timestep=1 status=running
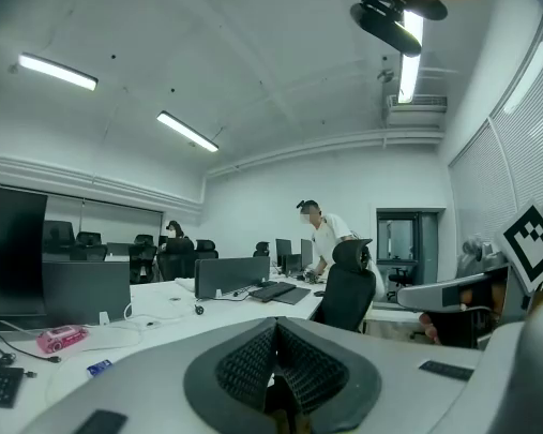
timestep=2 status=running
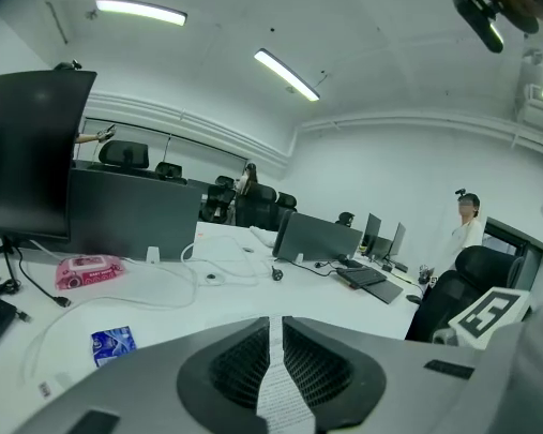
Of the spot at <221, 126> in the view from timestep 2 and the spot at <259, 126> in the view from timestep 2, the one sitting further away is the spot at <259, 126> in the view from timestep 2.
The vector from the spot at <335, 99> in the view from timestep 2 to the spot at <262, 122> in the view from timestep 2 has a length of 1.5 m.
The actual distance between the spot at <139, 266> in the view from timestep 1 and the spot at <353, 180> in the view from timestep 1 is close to 4.0 m.
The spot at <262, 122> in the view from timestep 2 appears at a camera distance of 3.3 m.
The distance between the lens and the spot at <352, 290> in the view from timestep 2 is 0.6 m.
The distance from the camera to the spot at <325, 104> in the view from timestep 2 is 3.0 m.
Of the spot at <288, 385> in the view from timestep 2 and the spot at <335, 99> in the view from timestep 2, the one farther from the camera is the spot at <335, 99> in the view from timestep 2.
